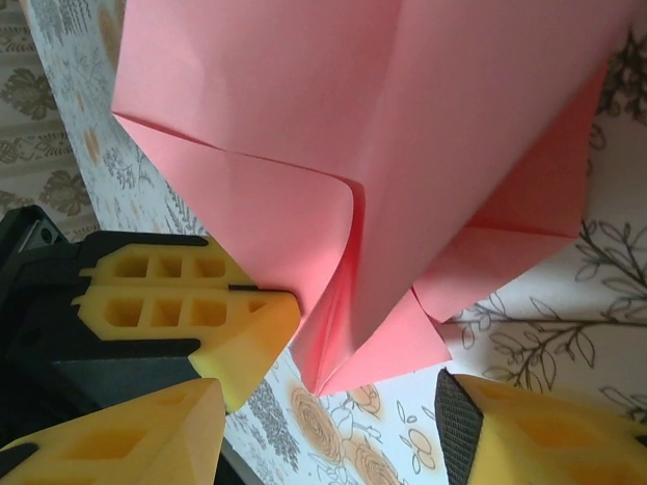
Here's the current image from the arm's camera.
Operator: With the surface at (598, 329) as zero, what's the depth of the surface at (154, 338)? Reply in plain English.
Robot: Along the viewing axis, the surface at (154, 338) lies beyond the surface at (598, 329) by 0.039 m.
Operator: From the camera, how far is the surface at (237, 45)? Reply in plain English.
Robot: Looking through the camera, the surface at (237, 45) is about 0.077 m away.
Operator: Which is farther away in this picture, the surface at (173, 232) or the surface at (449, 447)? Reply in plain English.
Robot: As for the surface at (173, 232) and the surface at (449, 447), the farther away is the surface at (173, 232).
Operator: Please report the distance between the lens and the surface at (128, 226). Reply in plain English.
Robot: The scene depth at the surface at (128, 226) is 0.399 m.
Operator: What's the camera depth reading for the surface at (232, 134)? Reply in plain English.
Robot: From the viewpoint of this photo, the surface at (232, 134) is 0.087 m away.
